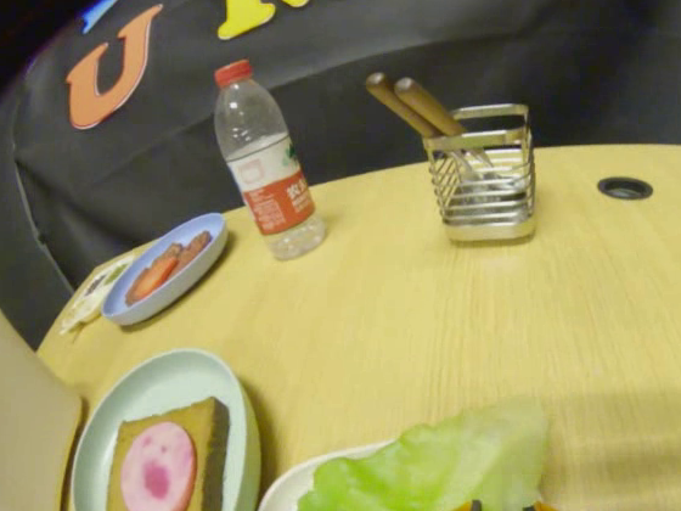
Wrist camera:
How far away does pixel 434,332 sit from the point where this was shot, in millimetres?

231 mm

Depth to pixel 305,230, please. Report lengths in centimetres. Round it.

39 cm

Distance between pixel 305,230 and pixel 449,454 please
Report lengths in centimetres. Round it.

30 cm

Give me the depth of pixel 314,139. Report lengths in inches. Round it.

26 in

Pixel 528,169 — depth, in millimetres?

267 mm

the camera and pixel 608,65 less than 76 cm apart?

yes

